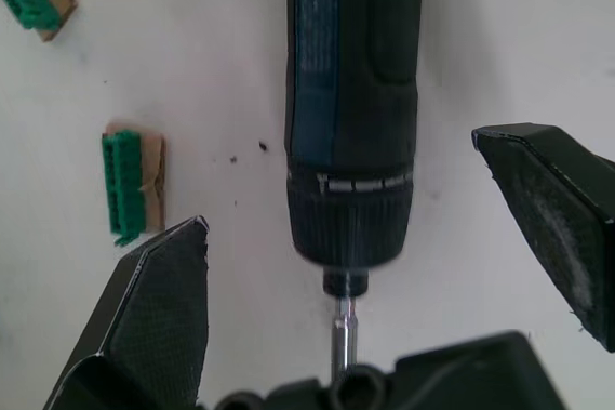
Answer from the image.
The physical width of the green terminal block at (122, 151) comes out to 0.016 m.
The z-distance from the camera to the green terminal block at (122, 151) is 0.187 m.
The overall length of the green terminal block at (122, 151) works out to 0.051 m.
